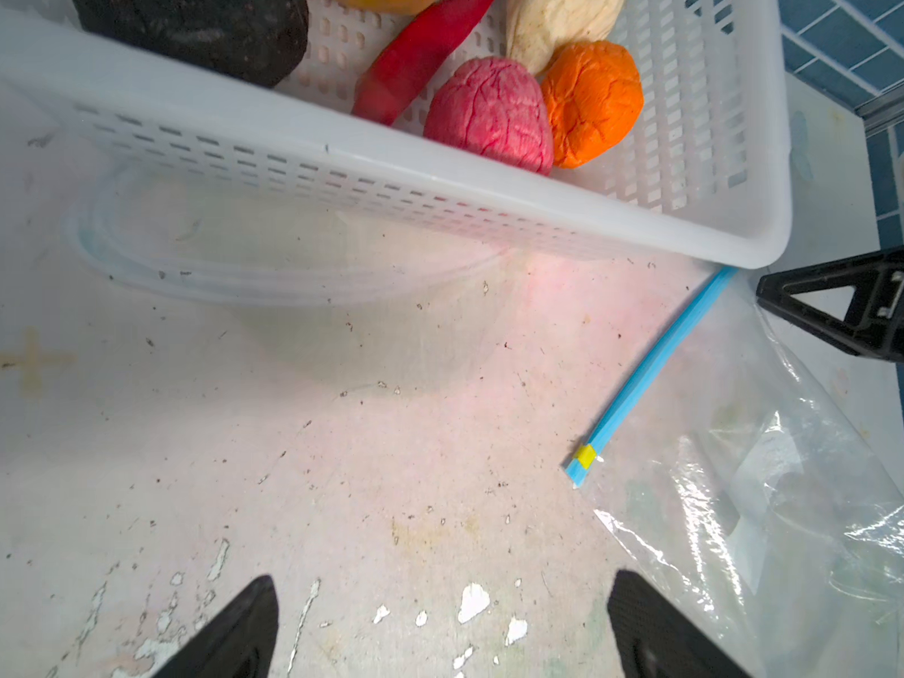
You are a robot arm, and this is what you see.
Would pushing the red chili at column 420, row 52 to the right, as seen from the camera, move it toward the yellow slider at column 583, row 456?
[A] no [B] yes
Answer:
B
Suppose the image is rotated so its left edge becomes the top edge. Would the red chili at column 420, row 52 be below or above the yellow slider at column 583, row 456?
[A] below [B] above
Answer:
B
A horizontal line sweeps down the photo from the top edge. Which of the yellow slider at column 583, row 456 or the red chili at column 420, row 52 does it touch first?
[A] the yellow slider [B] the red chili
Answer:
B
